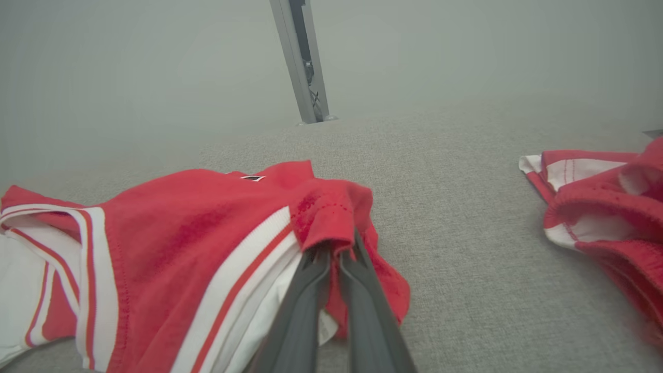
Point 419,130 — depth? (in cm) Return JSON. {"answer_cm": 28.6}
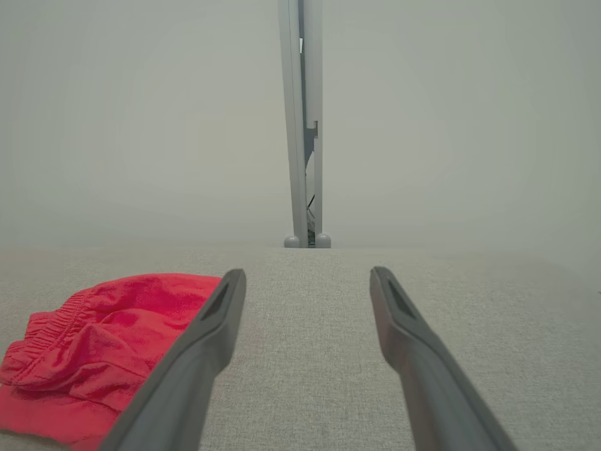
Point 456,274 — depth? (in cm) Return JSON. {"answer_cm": 38.8}
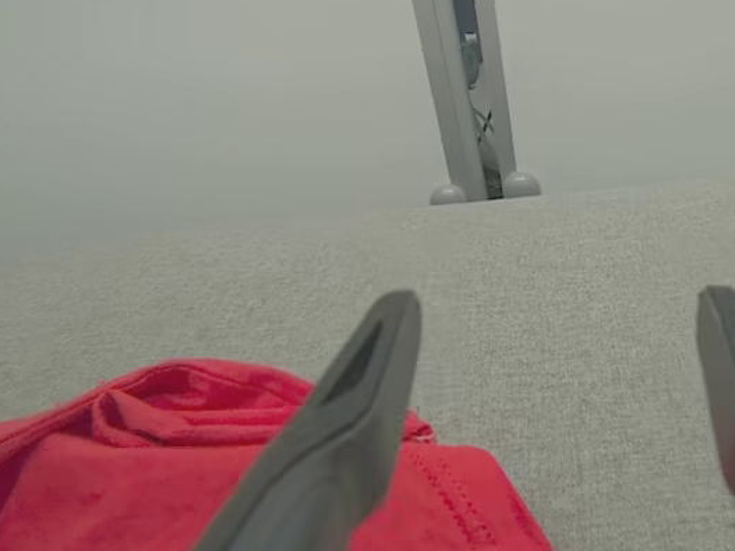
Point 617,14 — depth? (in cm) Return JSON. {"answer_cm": 60.4}
